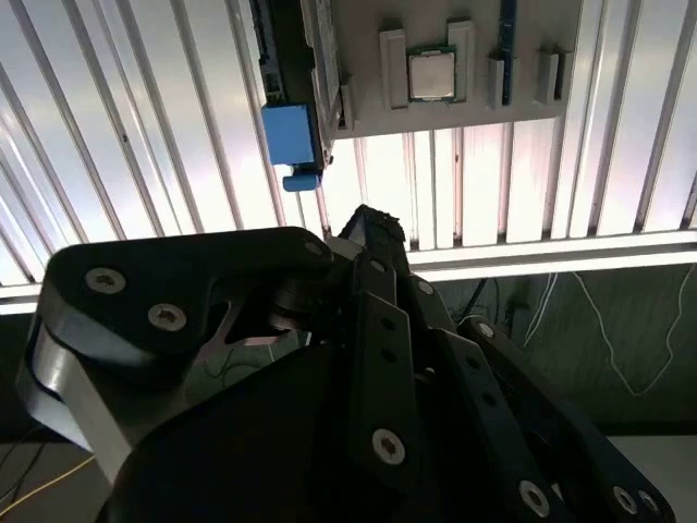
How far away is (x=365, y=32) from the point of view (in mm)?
305

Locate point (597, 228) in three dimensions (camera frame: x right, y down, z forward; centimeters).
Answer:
(22.7, -2.8, 38.8)

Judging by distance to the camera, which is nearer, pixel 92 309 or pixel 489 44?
pixel 92 309

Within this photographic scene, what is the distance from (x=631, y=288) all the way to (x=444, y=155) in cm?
135.7

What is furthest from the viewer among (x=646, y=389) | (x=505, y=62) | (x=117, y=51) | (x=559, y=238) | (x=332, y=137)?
(x=646, y=389)

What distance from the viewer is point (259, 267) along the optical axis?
9.7 cm

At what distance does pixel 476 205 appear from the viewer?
383 mm

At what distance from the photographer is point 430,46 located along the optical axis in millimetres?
308

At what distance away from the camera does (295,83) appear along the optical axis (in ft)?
0.62

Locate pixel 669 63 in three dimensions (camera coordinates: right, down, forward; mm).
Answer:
(238, -144, 315)

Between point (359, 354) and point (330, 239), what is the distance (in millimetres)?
63

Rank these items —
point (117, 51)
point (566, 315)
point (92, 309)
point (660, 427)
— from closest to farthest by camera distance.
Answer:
point (92, 309)
point (117, 51)
point (566, 315)
point (660, 427)

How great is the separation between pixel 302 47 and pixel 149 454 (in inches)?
6.70

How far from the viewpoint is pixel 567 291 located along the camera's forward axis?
1417 mm

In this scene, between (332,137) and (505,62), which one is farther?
(505,62)

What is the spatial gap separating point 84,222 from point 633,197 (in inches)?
19.78

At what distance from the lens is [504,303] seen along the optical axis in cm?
145.1

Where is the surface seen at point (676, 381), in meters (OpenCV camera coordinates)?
(1.237, 0.458, 1.598)

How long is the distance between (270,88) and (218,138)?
0.633ft

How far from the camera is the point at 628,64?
0.32 m

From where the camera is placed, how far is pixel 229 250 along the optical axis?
0.10 meters

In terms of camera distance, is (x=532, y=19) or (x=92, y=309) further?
(x=532, y=19)

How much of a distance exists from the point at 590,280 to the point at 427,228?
1232 mm
